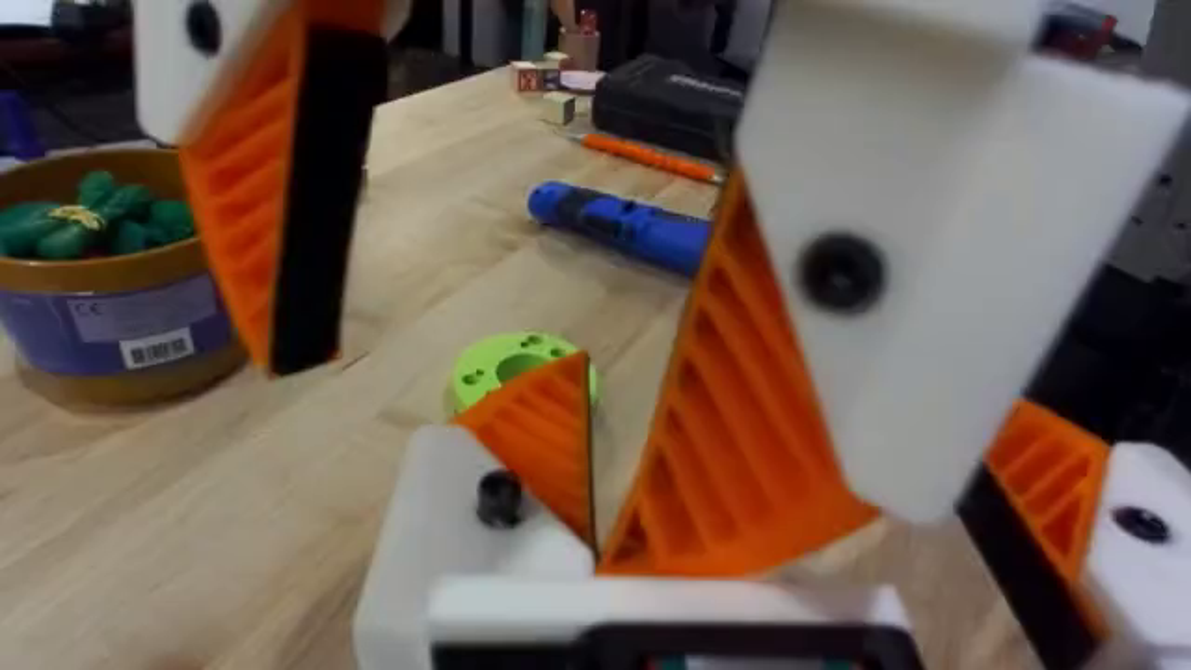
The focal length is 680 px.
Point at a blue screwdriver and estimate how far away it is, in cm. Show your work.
Position in the image: (624, 222)
Edges: (608, 248), (624, 198)
Span in the image = √((624 − 608)² + (248 − 198)²) = 52 px
True span ≈ 4.4 cm
Depth = focal length × true span ÷ span in the image = 680 × 4.4 ÷ 52 = 57.5 cm
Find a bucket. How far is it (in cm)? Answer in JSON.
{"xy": [112, 319], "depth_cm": 33.1}
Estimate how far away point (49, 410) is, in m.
0.365
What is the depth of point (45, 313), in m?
0.322
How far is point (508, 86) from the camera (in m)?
0.932
